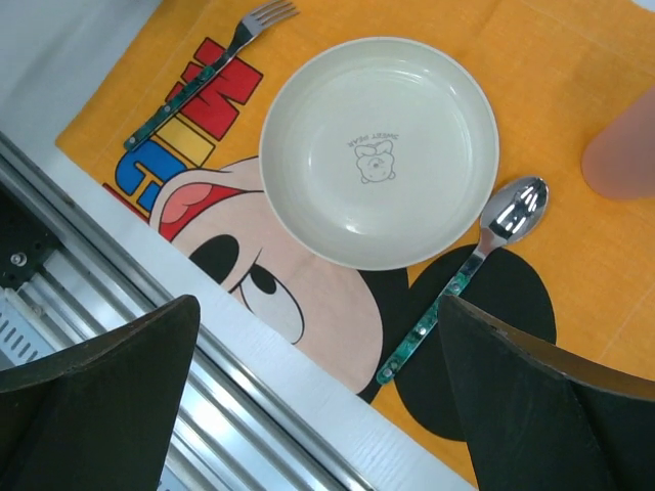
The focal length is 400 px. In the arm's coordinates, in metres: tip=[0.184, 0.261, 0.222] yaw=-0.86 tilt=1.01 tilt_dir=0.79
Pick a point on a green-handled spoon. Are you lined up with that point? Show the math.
Green-handled spoon: pixel (466, 276)
Going straight down, the gripper lands at: (349, 302)
Offset right in the picture ≈ 0.098 m
Offset up in the picture ≈ 0.022 m
Picture right, in the arm's axes = (cos(yaw), sin(yaw)) = (cos(-0.86), sin(-0.86)) = (0.652, -0.758)
Picture up, in the arm's axes = (-sin(yaw), cos(yaw)) = (0.758, 0.652)
Move = offset right * picture right + offset up * picture up = 0.098 * (0.652, -0.758) + 0.022 * (0.758, 0.652) = (0.081, -0.060) m
Target = tip + move = (0.184, 0.261) + (0.081, -0.060) = (0.265, 0.201) m
Distance to move = sqrt(0.081^2 + (-0.060)^2) = 0.101 m
Lined up (within 0.02 m)? 0.101 >= 0.02, so no
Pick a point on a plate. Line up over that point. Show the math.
Plate: pixel (379, 153)
Going straight down, the gripper lands at: (349, 302)
Offset right in the picture ≈ 0.026 m
Offset up in the picture ≈ 0.132 m
Picture right, in the arm's axes = (cos(yaw), sin(yaw)) = (cos(-0.86), sin(-0.86)) = (0.652, -0.758)
Picture up, in the arm's axes = (-sin(yaw), cos(yaw)) = (0.758, 0.652)
Move = offset right * picture right + offset up * picture up = 0.026 * (0.652, -0.758) + 0.132 * (0.758, 0.652) = (0.117, 0.066) m
Target = tip + move = (0.184, 0.261) + (0.117, 0.066) = (0.301, 0.327) m
Distance to move = sqrt(0.117^2 + 0.066^2) = 0.134 m
Lined up to begin with (within 0.02 m)? 0.134 >= 0.02, so no
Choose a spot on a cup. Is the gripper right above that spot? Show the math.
Cup: pixel (624, 153)
Going straight down, the gripper lands at: (349, 302)
Offset right in the picture ≈ 0.192 m
Offset up in the picture ≈ 0.102 m
Picture right, in the arm's axes = (cos(yaw), sin(yaw)) = (cos(-0.86), sin(-0.86)) = (0.652, -0.758)
Picture up, in the arm's axes = (-sin(yaw), cos(yaw)) = (0.758, 0.652)
Move = offset right * picture right + offset up * picture up = 0.192 * (0.652, -0.758) + 0.102 * (0.758, 0.652) = (0.203, -0.079) m
Target = tip + move = (0.184, 0.261) + (0.203, -0.079) = (0.387, 0.182) m
Distance to move = sqrt(0.203^2 + (-0.079)^2) = 0.218 m
Lined up (within 0.02 m)? 0.218 >= 0.02, so no
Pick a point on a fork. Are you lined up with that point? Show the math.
Fork: pixel (205, 77)
Going straight down, the gripper lands at: (349, 302)
Offset right in the picture ≈ -0.139 m
Offset up in the picture ≈ 0.213 m
Picture right, in the arm's axes = (cos(yaw), sin(yaw)) = (cos(-0.86), sin(-0.86)) = (0.652, -0.758)
Picture up, in the arm's axes = (-sin(yaw), cos(yaw)) = (0.758, 0.652)
Move = offset right * picture right + offset up * picture up = -0.139 * (0.652, -0.758) + 0.213 * (0.758, 0.652) = (0.071, 0.244) m
Target = tip + move = (0.184, 0.261) + (0.071, 0.244) = (0.255, 0.505) m
Distance to move = sqrt(0.071^2 + 0.244^2) = 0.254 m
Lined up (within 0.02 m)? 0.254 >= 0.02, so no
